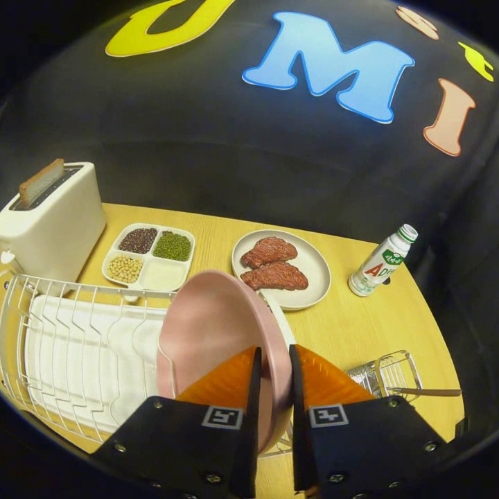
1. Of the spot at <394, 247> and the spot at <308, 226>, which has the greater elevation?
the spot at <394, 247>
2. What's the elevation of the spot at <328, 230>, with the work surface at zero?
0.0 inches
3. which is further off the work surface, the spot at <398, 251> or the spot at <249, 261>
the spot at <398, 251>
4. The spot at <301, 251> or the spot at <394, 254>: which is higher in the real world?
the spot at <394, 254>
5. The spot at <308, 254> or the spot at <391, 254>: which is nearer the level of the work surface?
the spot at <308, 254>
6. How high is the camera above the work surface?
13.2 inches
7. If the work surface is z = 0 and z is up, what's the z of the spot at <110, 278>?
0.7 inches
